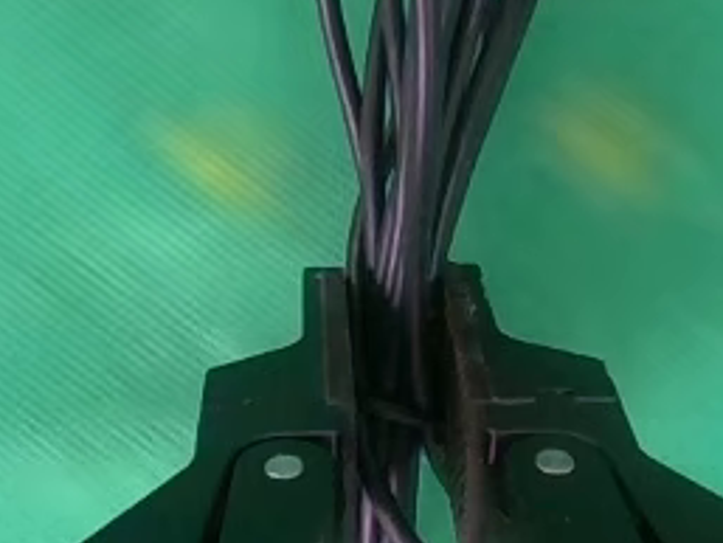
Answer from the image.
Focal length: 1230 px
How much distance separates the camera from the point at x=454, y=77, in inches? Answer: It's about 6 in away.
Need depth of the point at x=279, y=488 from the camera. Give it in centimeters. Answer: It's about 11 cm away.
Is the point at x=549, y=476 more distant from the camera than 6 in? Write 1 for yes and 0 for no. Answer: 0
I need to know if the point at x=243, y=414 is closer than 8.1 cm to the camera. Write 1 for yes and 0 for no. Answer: 0
